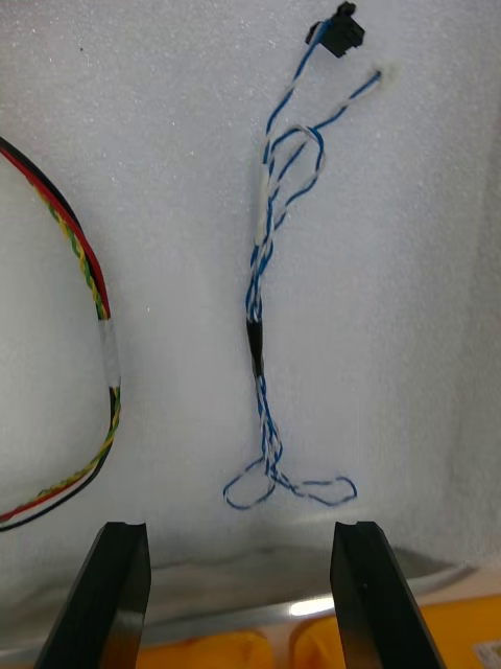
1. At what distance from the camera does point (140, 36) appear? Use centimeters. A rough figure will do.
approximately 10 centimeters
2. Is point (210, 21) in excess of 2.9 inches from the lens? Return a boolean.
true
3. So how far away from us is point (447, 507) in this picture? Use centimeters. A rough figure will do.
approximately 18 centimeters
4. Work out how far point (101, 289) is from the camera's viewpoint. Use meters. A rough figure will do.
approximately 0.13 meters
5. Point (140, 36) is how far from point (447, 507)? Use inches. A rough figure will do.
approximately 8 inches
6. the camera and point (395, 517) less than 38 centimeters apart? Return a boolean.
true
